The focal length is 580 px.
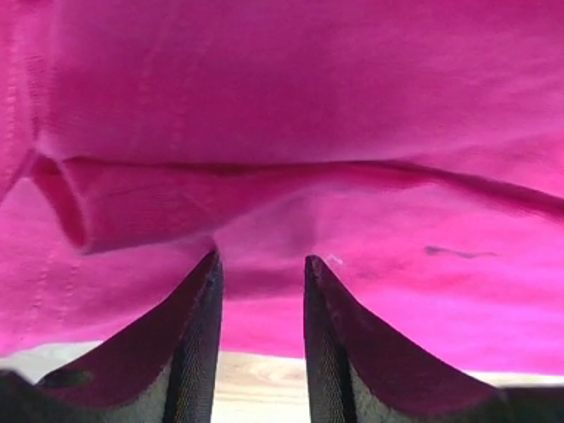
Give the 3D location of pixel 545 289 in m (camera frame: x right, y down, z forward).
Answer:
(0.084, 0.025, 0.185)

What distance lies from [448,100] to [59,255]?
0.09 m

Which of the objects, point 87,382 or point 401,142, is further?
point 401,142

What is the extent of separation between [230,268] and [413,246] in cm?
4.8

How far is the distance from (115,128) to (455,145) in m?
0.06

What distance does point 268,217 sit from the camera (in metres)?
0.13

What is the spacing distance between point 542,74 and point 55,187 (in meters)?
0.09

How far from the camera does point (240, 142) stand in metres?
0.10

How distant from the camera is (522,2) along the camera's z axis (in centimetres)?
8.4

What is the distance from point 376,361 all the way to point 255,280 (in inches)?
3.07

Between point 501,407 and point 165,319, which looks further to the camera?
point 165,319

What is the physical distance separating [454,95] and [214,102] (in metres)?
0.04

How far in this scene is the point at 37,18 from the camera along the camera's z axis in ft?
0.26

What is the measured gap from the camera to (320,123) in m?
0.10

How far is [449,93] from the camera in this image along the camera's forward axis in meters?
0.10

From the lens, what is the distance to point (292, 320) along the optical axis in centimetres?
18.7

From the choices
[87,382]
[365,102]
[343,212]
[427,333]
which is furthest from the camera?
[427,333]

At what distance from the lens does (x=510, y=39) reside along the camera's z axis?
0.292ft

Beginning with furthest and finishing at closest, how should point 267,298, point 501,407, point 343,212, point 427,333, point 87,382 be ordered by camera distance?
point 427,333 → point 267,298 → point 343,212 → point 87,382 → point 501,407

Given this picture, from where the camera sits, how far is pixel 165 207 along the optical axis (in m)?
0.11

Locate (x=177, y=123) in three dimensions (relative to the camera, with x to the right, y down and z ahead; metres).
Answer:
(-0.018, -0.015, 0.099)

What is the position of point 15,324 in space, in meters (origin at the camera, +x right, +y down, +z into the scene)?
(-0.068, 0.029, 0.146)

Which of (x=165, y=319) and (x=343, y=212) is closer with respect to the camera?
(x=165, y=319)
